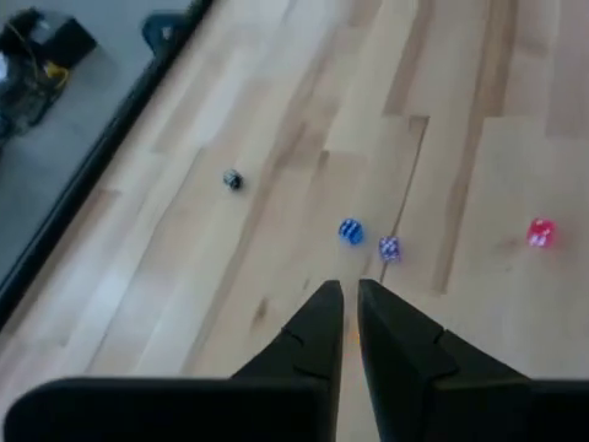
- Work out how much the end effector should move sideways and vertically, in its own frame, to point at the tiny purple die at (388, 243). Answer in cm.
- Move the gripper 4.2 centimetres right and 5.3 centimetres down.
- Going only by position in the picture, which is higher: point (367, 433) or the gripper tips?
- In the picture, the gripper tips appear higher than point (367, 433).
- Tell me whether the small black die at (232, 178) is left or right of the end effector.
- I'd say left.
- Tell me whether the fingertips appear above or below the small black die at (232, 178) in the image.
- In the image, the fingertips are below the small black die at (232, 178).
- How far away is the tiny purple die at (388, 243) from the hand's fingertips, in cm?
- approx 17.5 centimetres
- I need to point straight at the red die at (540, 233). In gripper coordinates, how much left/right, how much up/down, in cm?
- The alignment correction needed for the red die at (540, 233) in the end effector's frame is 13.3 centimetres right and 3.6 centimetres down.
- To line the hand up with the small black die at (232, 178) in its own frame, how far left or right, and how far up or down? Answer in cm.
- Aligning the claw with the small black die at (232, 178) in the gripper's own frame takes 8.6 centimetres left and 3.0 centimetres down.
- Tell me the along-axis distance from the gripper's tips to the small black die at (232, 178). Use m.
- The small black die at (232, 178): 0.261 metres.
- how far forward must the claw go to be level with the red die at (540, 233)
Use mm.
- Roughly 138 millimetres ahead of the tips.
